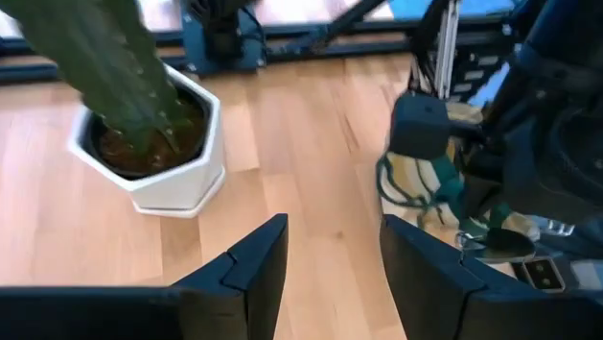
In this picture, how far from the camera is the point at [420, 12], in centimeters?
around 62 centimeters
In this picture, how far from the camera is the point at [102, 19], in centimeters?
around 18 centimeters
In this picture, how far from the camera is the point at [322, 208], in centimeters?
around 44 centimeters
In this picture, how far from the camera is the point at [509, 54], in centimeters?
around 65 centimeters
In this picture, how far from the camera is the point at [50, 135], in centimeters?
around 43 centimeters
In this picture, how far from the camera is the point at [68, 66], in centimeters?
around 20 centimeters
